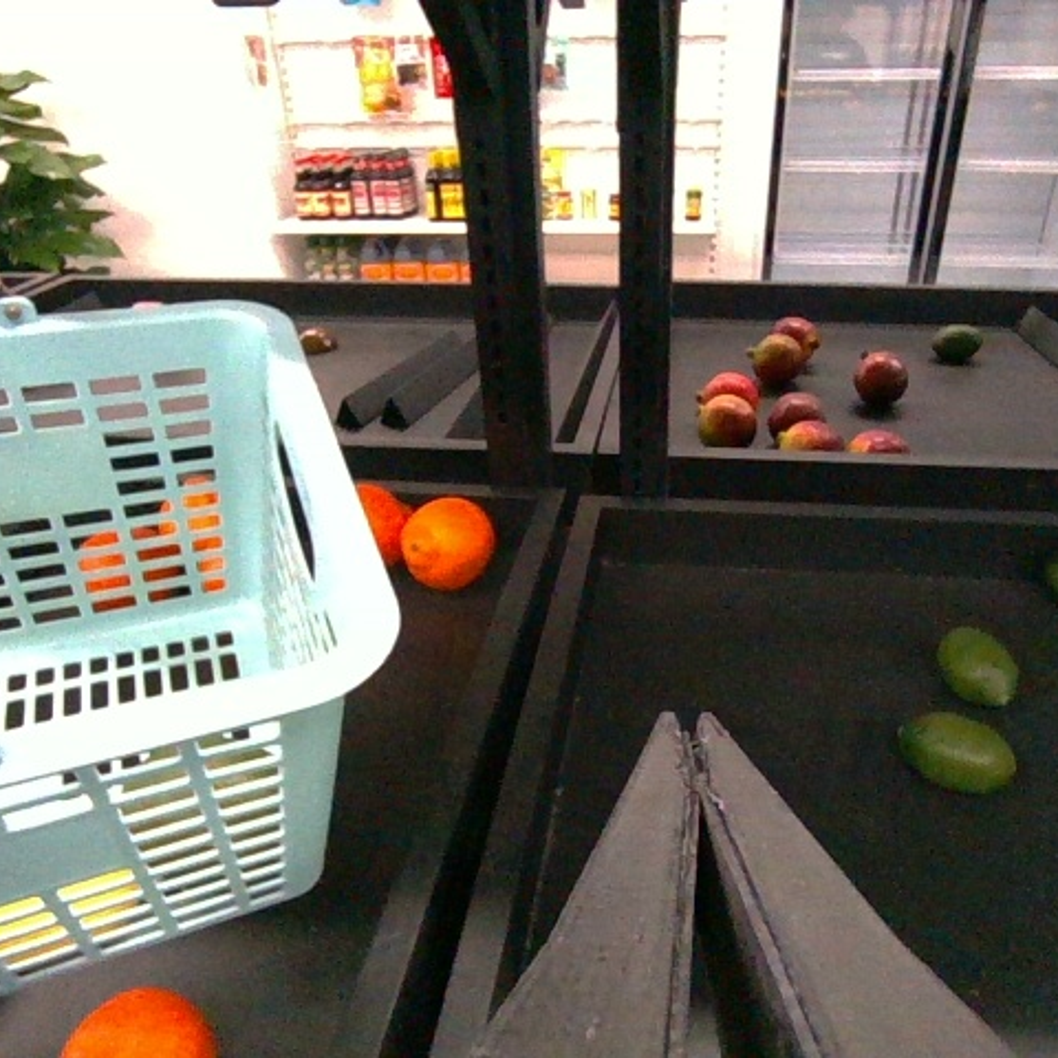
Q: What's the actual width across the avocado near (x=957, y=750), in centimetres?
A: About 6 centimetres, judging by the image.
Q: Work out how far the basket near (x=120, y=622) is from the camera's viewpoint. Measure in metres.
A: Roughly 0.50 metres from the viewpoint.
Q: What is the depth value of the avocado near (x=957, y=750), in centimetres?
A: Estimated at 66 centimetres.
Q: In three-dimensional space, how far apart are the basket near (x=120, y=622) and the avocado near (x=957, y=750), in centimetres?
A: Close to 58 centimetres.
